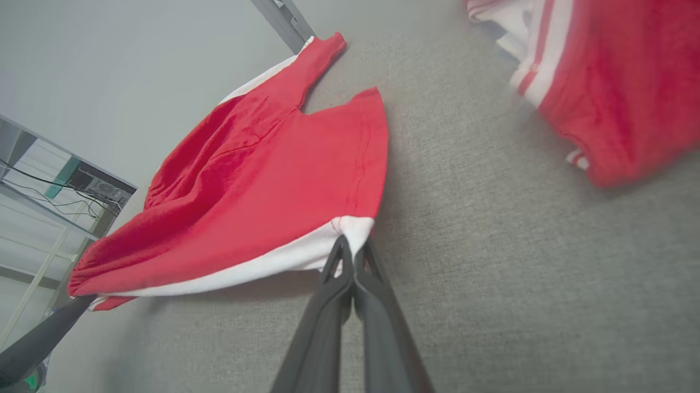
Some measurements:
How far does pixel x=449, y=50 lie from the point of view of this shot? 206 mm
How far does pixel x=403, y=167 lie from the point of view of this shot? 172 mm
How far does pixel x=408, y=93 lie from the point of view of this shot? 209 mm
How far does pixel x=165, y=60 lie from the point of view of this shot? 679 mm
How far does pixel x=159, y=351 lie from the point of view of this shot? 240 mm
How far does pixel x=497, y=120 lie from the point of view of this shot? 148 mm
